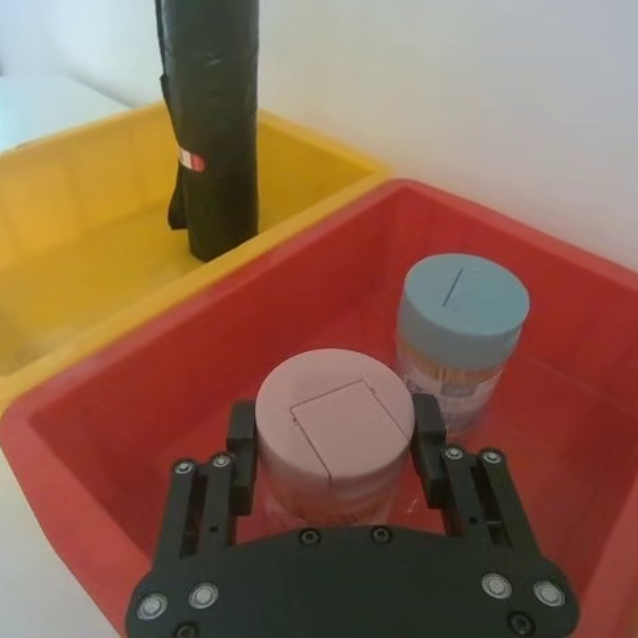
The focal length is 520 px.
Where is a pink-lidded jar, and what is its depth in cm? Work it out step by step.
Position in the image: (334, 428)
Endpoints: (258, 439), (412, 431)
Apparent size = √((412 − 258)² + (439 − 431)²) = 154 px
Actual size ≈ 4.7 cm
Distance = focal length × actual size ÷ apparent size = 520 × 4.7 ÷ 154 = 15.9 cm
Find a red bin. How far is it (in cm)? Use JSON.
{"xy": [630, 346], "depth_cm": 24.5}
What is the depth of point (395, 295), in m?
0.320
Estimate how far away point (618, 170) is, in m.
0.264
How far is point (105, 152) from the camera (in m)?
0.339
